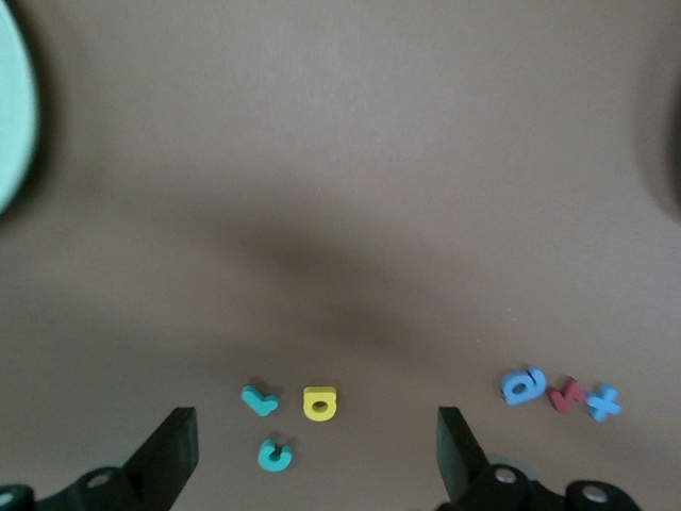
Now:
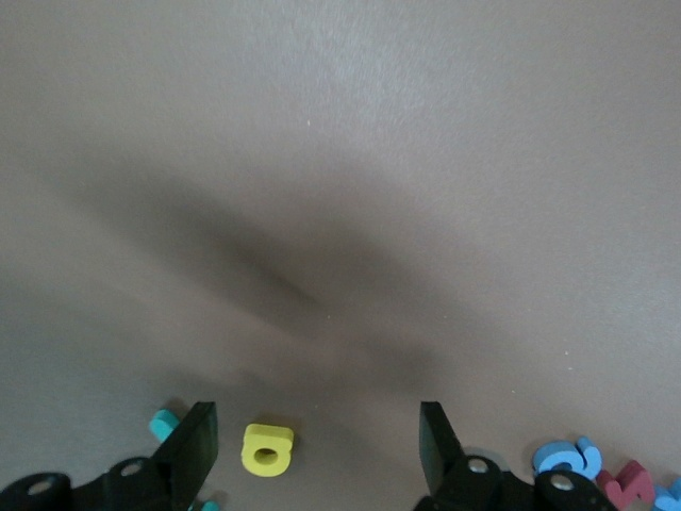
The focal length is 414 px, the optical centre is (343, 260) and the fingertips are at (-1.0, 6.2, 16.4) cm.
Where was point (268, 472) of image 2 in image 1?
[323, 417]
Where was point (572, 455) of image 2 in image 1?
[525, 377]
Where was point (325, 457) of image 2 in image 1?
[358, 402]
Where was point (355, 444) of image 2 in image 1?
[378, 391]
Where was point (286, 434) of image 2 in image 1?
[331, 390]
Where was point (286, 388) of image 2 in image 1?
[326, 359]
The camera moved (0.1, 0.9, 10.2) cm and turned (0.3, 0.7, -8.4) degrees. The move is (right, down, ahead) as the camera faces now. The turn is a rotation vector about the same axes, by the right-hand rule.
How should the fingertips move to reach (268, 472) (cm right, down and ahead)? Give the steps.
In image 1: (323, 417)
Lens distortion: small
Without the rotation = (323, 417) rotated by (-0.3, -0.7, 8.4) degrees = (295, 415)
Shift in y = 415 - 472 = -57 px
Pixels from centre = 415 - 260 = 155 px
Depth = (focal length * move down - pixels from centre * move ahead) / shift = (414 * 0.9 - 155 * 10.2) / (-57) = (372.6 - 1581) / (-57) = -1208.4 / (-57) = 21.2 cm
Right of the camera: about -3.9 cm
Down from the camera: about 11.0 cm
From the fingertips = (right, down, depth) - fingertips = (-3.9, 11.0, 21.2) - (-1.0, 6.2, 16.4) = (-2.9, 4.8, 4.8) cm
Between the fingers? no
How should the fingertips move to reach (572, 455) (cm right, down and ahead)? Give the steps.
In image 1: (525, 377)
Lens distortion: small
Without the rotation = (525, 377) rotated by (-0.3, -0.7, 8.4) degrees = (500, 404)
Shift in x = 500 - 572 = -72 px
Pixels from centre = 500 - 343 = 157 px
Depth = (focal length * move right - pixels from centre * move ahead) / shift = (414 * 0.1 - 157 * 10.2) / (-72) = (41.4 - 1601.4) / (-72) = -1560 / (-72) = 21.7 cm
Right of the camera: about 12.2 cm
Down from the camera: about 10.4 cm
From the fingertips = (right, down, depth) - fingertips = (12.2, 10.4, 21.7) - (-1.0, 6.2, 16.4) = (13.2, 4.2, 5.3) cm
Between the fingers? no
